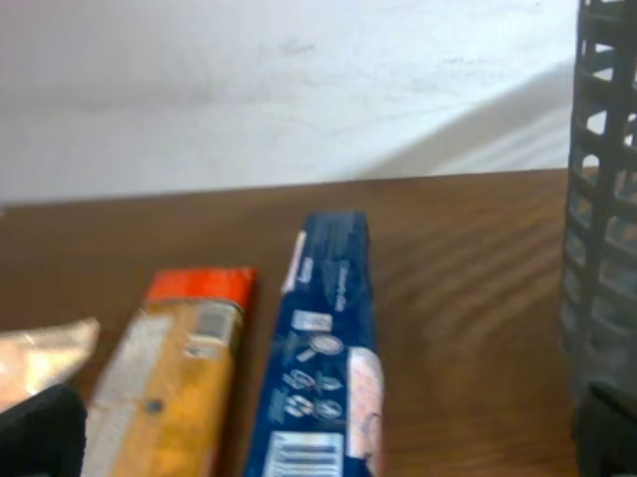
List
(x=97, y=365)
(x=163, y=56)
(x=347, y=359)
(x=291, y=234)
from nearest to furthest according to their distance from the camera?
(x=347, y=359) < (x=97, y=365) < (x=291, y=234) < (x=163, y=56)

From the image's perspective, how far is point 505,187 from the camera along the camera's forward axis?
56.9 centimetres

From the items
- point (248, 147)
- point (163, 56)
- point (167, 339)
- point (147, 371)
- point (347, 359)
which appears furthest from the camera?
point (248, 147)

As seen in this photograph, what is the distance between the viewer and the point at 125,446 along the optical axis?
10.39 inches

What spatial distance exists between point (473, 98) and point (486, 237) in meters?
0.200

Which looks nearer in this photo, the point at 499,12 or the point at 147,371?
the point at 147,371

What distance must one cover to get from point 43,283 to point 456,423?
16.06 inches

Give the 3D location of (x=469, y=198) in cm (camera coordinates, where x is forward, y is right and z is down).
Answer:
(55.0, 18.1, -4.7)

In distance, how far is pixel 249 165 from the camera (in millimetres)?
623

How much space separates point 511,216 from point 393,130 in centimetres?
18.5

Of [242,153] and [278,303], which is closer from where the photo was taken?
[278,303]

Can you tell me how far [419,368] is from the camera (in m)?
0.327

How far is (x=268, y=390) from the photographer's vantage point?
0.233m

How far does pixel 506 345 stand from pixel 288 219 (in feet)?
0.953

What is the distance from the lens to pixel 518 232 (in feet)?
1.556

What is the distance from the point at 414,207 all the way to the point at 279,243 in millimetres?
165

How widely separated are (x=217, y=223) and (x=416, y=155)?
267mm

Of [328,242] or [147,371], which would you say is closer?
[147,371]

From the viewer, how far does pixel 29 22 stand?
54.8 centimetres

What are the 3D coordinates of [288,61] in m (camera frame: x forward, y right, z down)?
(0.558, -0.035, -0.210)

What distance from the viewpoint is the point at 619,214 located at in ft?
0.635

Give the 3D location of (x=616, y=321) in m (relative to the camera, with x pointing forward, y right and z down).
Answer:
(0.217, 0.145, 0.040)

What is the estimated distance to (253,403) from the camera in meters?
0.317
